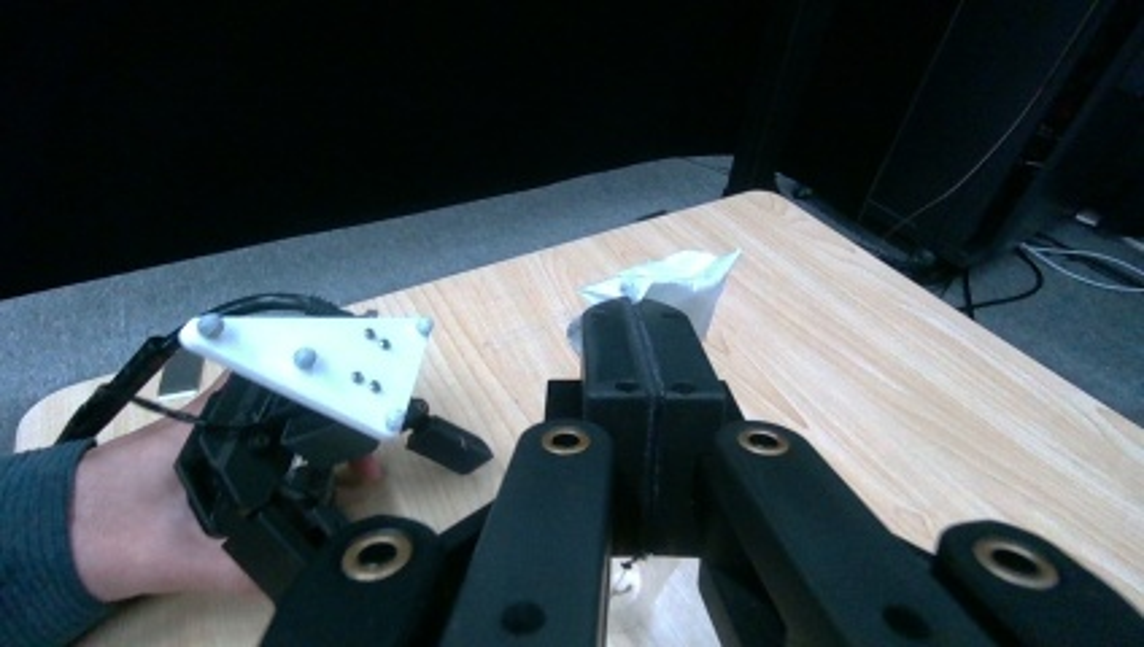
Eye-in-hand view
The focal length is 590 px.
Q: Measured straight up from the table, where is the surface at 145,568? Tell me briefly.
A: Its height is 5.6 cm.
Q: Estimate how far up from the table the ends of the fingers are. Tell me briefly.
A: The tips are 19.9 cm up.
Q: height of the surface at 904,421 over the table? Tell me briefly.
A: It's 0.0 cm up.
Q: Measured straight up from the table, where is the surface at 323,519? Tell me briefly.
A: Its height is 6.9 cm.
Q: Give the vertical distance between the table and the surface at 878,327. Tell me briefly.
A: It's 0.0 cm up.
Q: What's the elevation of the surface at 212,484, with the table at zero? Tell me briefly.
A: Its height is 9.0 cm.
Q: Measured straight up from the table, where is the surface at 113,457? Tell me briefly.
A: Its height is 7.4 cm.
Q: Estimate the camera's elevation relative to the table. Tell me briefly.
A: It's 27.8 cm up.
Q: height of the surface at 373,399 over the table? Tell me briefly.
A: Its height is 12.4 cm.
